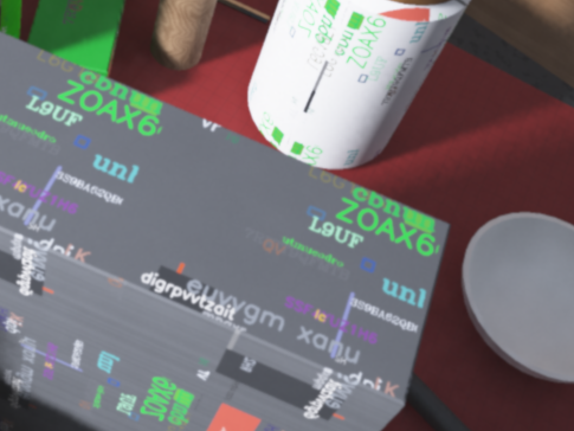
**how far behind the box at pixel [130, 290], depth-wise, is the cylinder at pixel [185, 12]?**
0.275 meters

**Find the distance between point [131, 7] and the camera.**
0.587 meters

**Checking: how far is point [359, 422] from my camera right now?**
0.271 meters

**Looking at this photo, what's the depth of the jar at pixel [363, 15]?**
0.453 meters

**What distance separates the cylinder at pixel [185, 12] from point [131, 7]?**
0.072 meters

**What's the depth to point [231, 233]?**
0.269 meters

